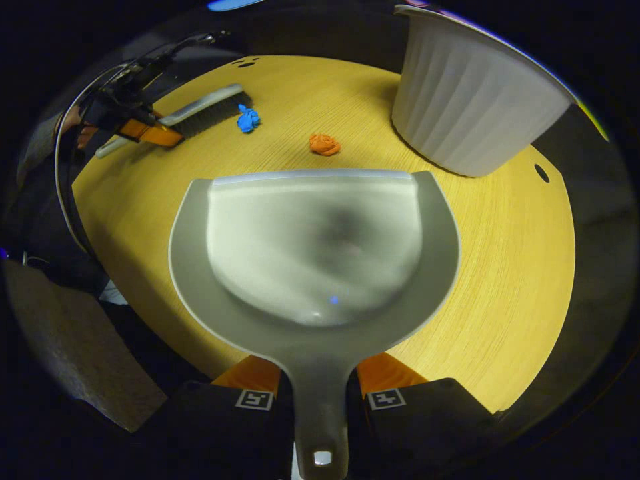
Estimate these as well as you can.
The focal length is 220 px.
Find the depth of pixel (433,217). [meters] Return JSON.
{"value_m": 0.16}
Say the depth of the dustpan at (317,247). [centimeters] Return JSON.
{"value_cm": 17}
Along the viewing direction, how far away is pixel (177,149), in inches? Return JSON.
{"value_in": 10}
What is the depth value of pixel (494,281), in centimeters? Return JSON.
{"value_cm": 19}
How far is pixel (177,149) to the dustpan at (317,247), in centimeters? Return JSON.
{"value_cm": 31}
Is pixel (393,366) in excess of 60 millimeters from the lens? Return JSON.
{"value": true}
